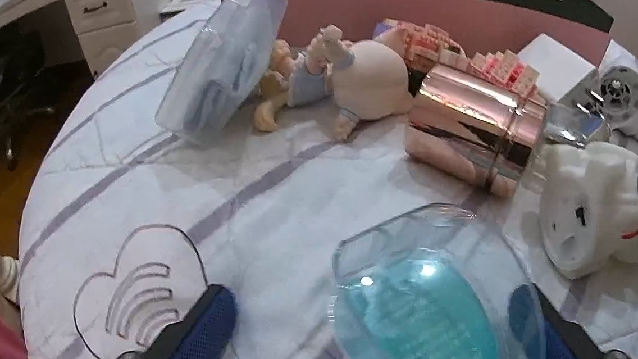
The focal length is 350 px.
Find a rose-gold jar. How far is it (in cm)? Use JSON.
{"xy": [469, 127], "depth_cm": 12.9}
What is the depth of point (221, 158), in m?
0.15
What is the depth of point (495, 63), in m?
0.16
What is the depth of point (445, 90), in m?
0.13
